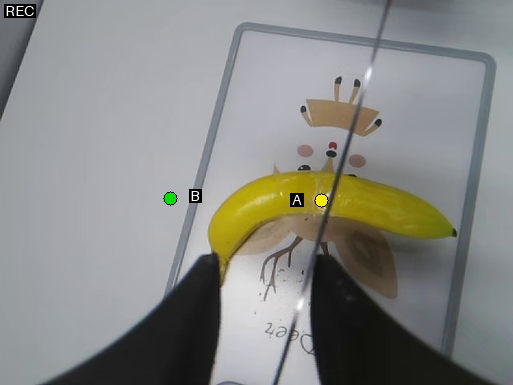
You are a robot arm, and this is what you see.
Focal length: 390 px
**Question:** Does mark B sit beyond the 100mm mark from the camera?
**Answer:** yes

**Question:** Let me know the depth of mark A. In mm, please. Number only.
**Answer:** 292

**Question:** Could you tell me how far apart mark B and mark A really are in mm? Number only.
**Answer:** 139

